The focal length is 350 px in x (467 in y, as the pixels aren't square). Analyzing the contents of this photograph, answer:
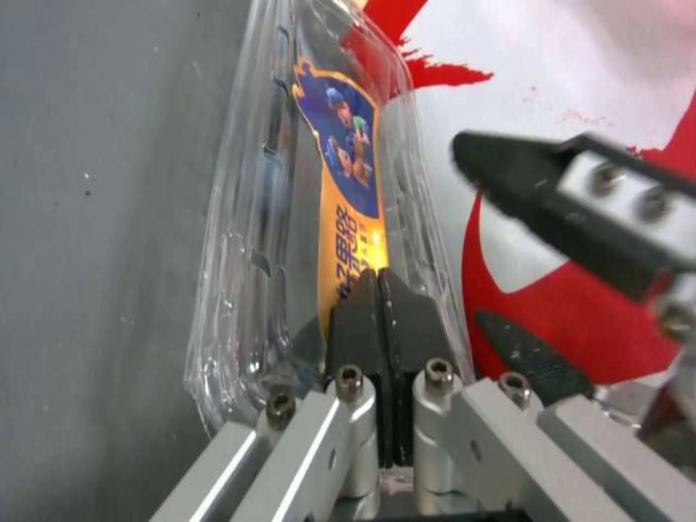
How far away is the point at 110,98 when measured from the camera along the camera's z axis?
118mm

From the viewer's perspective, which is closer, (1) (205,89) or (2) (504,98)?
(1) (205,89)

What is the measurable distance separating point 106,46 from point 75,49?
1.2cm

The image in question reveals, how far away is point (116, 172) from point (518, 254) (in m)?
0.19

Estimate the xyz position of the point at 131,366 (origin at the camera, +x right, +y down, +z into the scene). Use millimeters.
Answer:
(-53, 18, 87)

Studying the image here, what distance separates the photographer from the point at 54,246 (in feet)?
0.28

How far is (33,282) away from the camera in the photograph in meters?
0.08

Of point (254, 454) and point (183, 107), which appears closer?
point (254, 454)

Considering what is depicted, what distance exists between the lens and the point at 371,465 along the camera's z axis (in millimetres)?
100

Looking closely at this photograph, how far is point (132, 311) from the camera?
9.3cm

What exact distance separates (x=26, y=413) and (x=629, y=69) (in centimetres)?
23.6

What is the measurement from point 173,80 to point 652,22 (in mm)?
211

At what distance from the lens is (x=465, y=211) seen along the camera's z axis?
22.2 cm

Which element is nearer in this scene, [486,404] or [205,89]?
[486,404]

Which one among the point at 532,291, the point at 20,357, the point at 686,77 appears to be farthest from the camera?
the point at 532,291

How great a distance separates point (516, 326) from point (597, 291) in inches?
1.65

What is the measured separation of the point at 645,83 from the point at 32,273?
0.23 meters

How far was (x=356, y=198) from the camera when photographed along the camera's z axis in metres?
0.17

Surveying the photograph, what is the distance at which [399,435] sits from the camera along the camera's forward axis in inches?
4.14

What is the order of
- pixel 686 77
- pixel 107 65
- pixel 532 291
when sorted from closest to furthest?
pixel 107 65, pixel 686 77, pixel 532 291

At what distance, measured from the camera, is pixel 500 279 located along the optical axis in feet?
0.68

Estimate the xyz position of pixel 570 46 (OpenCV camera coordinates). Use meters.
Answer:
(0.117, -0.086, 0.179)

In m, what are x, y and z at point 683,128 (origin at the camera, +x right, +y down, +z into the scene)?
(0.147, -0.046, 0.150)
